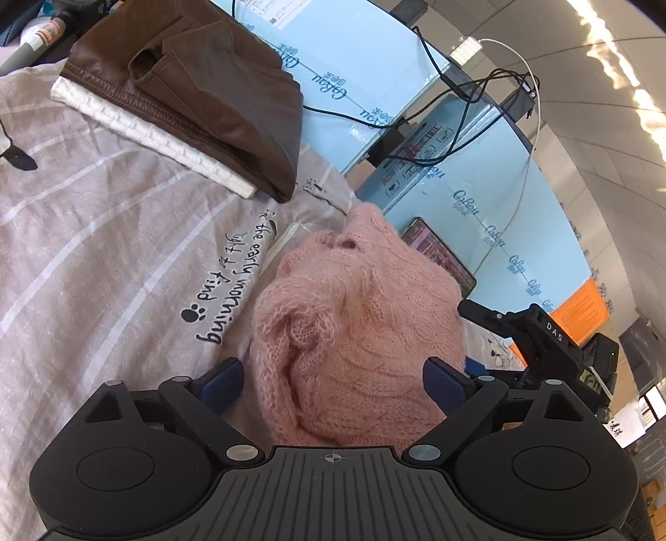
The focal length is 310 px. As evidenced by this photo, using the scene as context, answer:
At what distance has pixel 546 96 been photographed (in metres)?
2.46

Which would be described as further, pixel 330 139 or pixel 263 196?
pixel 330 139

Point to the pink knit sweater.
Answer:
(354, 329)

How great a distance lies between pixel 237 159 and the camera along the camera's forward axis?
9.49 inches

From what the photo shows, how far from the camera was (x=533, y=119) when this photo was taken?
10.034 feet

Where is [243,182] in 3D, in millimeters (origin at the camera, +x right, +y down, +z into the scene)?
(-81, -93, 259)

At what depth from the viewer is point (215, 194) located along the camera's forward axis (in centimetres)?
22.9

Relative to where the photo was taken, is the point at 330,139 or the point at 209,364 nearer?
the point at 209,364

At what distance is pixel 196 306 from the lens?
14.9cm

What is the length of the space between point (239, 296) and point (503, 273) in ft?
1.61

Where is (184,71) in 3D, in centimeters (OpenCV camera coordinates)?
(-10.4, -14.8, 15.7)

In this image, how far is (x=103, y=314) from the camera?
0.11m

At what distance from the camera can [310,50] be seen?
13.41 inches

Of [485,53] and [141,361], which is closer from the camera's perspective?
[141,361]

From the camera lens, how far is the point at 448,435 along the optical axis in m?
0.07

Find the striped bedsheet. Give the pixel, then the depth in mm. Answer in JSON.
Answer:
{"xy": [104, 250], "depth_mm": 123}

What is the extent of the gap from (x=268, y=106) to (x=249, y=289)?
20.8cm

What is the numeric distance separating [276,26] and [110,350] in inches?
18.11

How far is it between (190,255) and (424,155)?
37.6cm
